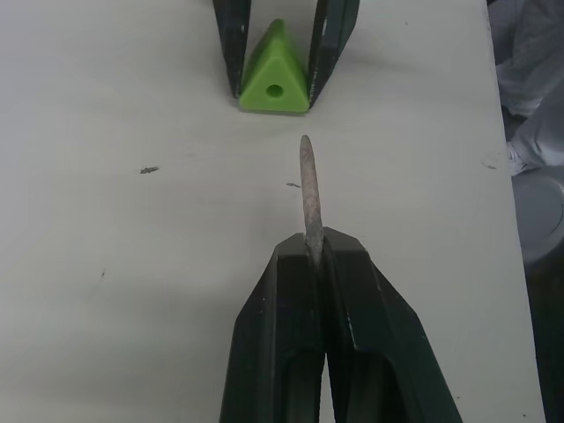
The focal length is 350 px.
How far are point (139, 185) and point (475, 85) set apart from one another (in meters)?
0.187

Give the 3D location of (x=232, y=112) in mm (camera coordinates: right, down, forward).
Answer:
(-24, -48, 169)

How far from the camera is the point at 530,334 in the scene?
137mm

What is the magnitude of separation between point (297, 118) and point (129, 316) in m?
0.114

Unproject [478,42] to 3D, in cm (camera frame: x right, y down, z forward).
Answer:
(12.0, -10.3, 21.0)

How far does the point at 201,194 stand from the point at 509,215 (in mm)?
142

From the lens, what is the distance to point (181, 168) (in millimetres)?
154

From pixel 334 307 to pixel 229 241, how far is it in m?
0.080

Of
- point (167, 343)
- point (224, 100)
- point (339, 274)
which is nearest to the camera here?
point (339, 274)

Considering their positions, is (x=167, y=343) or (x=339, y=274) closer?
(x=339, y=274)

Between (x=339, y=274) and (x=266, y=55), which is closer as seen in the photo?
(x=339, y=274)

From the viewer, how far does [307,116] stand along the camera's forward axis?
0.563 ft

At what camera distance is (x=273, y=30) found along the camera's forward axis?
6.11 inches

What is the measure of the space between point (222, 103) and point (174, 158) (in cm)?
3.8

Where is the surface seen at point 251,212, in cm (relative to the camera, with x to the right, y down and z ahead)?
(-1.3, 0.1, 14.7)

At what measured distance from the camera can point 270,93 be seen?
15.6 cm

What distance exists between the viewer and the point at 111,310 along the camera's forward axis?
0.128 m

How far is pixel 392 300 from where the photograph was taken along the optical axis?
0.067 metres

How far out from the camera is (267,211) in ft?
0.485

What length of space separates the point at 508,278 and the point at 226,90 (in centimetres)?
15.6

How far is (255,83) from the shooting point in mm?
152

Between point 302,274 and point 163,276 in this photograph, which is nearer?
point 302,274

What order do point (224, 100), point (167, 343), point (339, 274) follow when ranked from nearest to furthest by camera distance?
point (339, 274) → point (167, 343) → point (224, 100)
